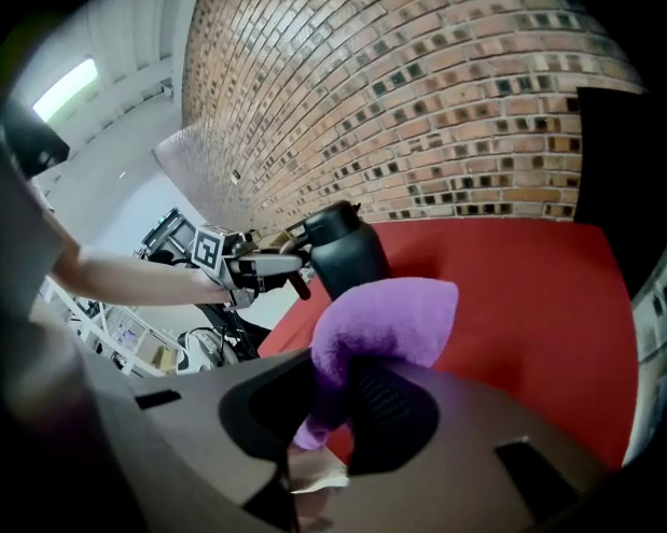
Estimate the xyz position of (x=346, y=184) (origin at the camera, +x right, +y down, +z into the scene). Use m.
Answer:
(0.070, -0.444, 0.818)

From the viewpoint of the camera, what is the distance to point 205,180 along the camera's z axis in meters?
2.003

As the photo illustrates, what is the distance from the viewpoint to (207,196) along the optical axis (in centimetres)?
260.5

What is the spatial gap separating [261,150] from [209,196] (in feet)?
8.195

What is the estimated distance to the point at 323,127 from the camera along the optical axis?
1.998 feet

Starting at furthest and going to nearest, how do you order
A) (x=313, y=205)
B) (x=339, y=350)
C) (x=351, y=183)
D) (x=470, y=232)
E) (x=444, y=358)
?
(x=313, y=205), (x=351, y=183), (x=470, y=232), (x=444, y=358), (x=339, y=350)

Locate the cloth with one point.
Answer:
(390, 314)

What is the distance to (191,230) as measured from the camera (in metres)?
4.386

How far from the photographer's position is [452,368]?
188 millimetres

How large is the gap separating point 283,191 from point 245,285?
1141mm

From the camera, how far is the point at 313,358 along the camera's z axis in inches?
3.45

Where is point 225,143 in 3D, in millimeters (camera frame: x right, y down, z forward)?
(-940, -1072, 1049)

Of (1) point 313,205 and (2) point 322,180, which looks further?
(1) point 313,205

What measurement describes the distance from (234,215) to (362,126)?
2686mm

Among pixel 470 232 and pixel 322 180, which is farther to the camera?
pixel 322 180

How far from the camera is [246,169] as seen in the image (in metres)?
1.205

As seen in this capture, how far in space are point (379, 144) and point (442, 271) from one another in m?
0.565

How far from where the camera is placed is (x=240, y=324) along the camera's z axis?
0.661 metres
